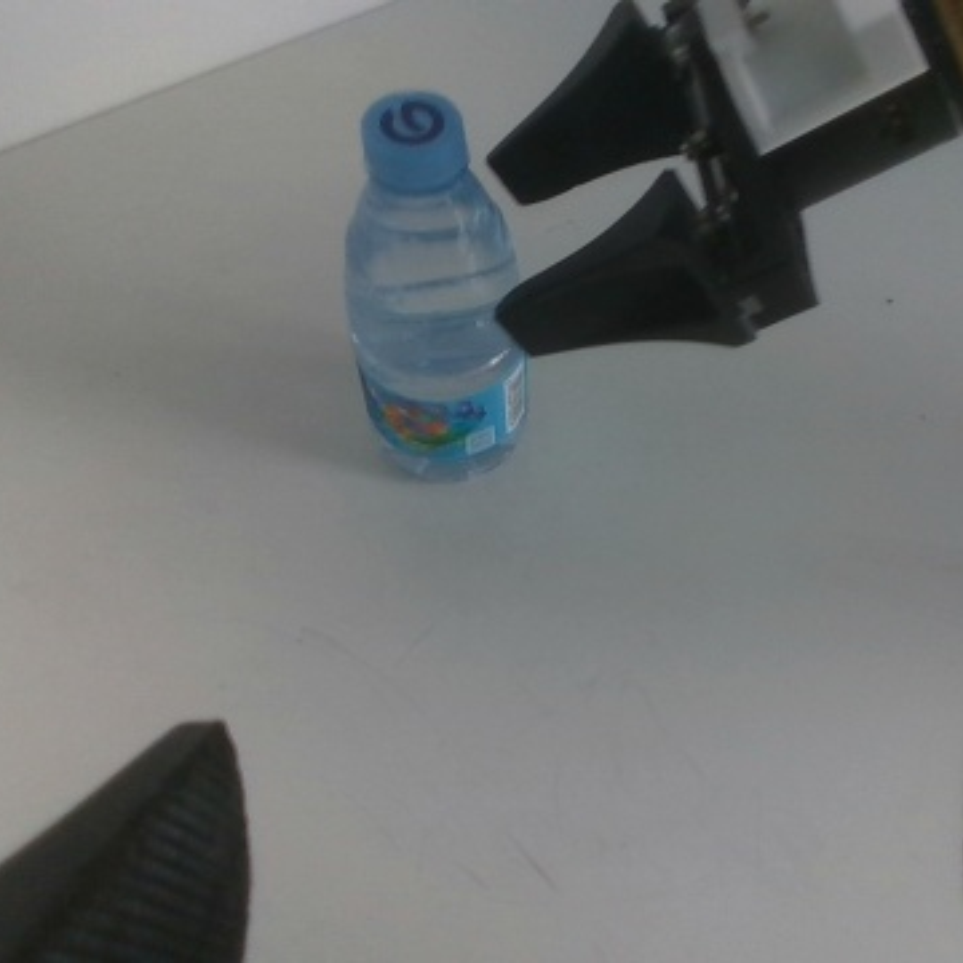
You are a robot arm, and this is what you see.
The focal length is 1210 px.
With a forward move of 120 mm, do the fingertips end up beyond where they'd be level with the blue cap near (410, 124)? no
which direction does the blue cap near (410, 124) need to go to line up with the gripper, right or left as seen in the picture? right
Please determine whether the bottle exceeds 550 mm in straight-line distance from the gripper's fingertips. no
